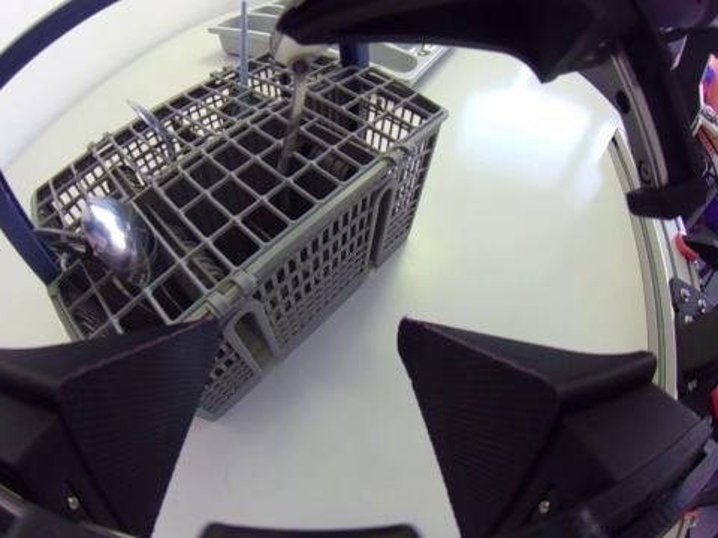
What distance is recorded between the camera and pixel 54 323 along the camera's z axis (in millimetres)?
203

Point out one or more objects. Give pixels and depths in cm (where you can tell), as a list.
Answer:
- thin utensil (292, 121)
- spoon (114, 236): 9.3 cm

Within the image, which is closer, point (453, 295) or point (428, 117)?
point (428, 117)

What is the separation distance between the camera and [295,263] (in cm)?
14.5

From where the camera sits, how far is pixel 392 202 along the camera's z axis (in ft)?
0.622

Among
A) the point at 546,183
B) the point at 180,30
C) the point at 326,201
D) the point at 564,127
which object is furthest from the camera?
the point at 180,30

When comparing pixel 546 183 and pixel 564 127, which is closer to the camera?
pixel 546 183

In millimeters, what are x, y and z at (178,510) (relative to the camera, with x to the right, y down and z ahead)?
(-106, 159, 153)

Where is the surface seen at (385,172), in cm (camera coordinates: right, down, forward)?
(1.3, -4.5, 15.6)

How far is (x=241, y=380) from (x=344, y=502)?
100 millimetres

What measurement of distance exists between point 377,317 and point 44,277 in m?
0.205

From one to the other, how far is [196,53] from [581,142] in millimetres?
660

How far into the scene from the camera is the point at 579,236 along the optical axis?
0.976 ft

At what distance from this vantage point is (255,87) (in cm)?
18.6

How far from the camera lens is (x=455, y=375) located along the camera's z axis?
0.249 ft

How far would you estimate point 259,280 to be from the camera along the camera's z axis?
124 mm

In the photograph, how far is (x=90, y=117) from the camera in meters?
0.363

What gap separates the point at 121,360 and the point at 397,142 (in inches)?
5.99
